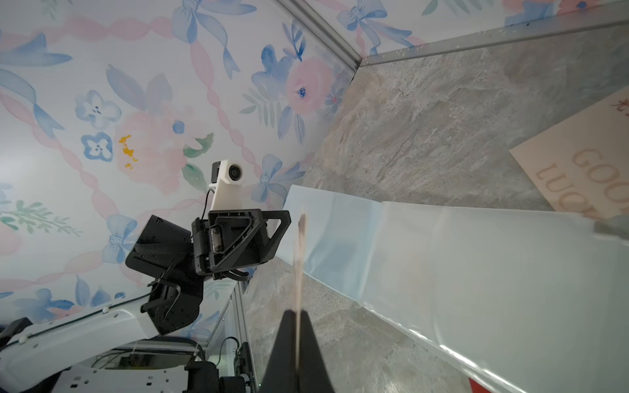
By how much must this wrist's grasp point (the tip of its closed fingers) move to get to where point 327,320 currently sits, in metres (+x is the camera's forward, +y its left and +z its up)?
(0.286, -0.046, -0.150)

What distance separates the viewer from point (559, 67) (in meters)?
0.233

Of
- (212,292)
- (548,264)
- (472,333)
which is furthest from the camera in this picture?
(212,292)

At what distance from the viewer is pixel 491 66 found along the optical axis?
0.953 ft

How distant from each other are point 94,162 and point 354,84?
629mm

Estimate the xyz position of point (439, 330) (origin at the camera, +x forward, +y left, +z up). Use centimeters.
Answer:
(24.3, -15.3, -13.8)

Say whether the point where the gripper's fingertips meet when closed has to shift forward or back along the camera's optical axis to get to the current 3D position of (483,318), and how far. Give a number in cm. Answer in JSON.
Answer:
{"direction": "forward", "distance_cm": 12.3}

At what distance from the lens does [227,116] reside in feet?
1.849

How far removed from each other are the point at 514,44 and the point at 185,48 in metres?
0.579

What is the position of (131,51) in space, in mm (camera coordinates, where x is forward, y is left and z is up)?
(457, 352, 281)

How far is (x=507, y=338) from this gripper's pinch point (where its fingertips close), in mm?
226

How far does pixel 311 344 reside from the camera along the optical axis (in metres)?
0.073

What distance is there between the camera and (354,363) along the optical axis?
31.6 cm

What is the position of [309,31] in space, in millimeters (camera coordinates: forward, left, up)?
(564, -21, 395)

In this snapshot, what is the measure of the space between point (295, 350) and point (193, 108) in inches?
22.80

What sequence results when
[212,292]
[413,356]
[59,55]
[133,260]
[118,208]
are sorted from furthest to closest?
[212,292]
[118,208]
[59,55]
[133,260]
[413,356]

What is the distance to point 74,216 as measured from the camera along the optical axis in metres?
0.519

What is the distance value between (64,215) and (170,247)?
0.421 metres

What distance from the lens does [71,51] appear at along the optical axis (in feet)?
1.393

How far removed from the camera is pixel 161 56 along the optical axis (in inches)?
18.77

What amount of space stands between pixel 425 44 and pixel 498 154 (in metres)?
0.266

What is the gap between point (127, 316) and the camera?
316mm

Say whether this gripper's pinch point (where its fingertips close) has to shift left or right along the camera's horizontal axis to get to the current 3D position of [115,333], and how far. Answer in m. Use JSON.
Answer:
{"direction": "left", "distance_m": 0.266}

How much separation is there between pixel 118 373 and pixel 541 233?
24.52 inches

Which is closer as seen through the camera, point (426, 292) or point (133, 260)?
point (426, 292)

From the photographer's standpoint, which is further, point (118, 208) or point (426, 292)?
point (118, 208)

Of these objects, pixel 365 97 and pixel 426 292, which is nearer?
pixel 426 292
